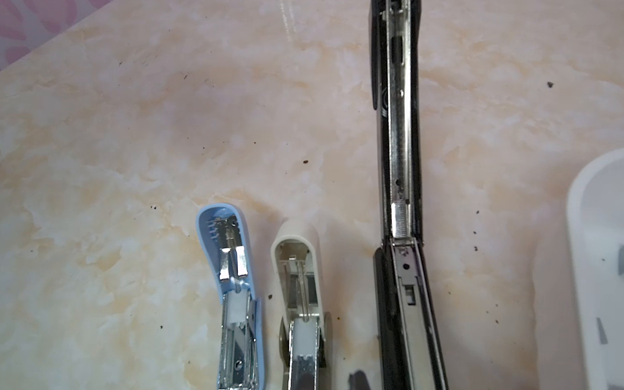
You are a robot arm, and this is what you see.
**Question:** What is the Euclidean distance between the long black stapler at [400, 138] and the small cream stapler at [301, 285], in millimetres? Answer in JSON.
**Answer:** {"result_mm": 94}

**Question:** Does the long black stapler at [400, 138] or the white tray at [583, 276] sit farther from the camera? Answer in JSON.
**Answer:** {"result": "long black stapler"}

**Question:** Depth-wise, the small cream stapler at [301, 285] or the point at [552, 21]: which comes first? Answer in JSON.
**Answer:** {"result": "small cream stapler at [301, 285]"}

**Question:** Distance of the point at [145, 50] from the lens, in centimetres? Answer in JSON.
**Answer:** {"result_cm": 38.1}

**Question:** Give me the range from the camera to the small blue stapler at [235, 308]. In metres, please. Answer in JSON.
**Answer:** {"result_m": 0.181}

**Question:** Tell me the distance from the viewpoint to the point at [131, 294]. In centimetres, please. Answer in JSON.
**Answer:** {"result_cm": 21.4}

